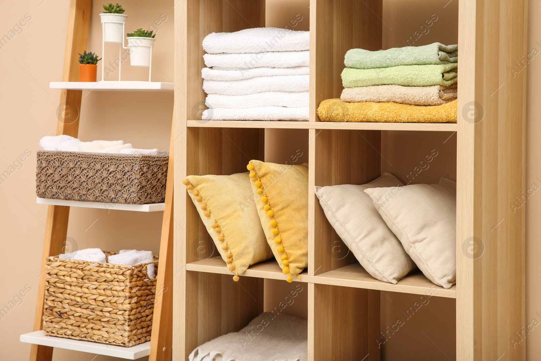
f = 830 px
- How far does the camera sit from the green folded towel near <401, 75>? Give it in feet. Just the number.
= 6.5
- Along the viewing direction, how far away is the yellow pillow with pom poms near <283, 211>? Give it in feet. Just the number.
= 6.9
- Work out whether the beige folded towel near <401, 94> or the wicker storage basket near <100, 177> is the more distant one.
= wicker storage basket
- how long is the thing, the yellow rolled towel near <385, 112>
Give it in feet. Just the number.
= 1.1
